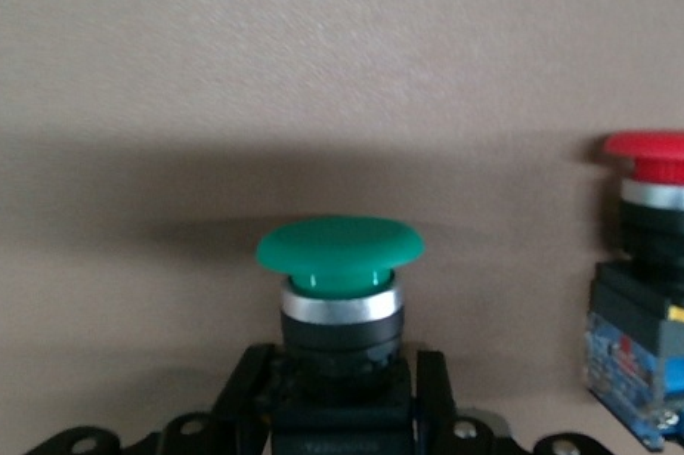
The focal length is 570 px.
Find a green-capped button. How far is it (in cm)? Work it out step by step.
Location: (337, 256)
Endpoints: (257, 257), (415, 257)
Apparent span = 415 - 257 = 158 px
Actual span ≈ 3.8 cm
Depth = focal length × actual span / apparent span = 570 × 3.8 / 158 = 13.7 cm
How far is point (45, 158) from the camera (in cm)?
14.7
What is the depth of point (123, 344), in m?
0.155
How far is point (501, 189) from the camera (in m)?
0.162
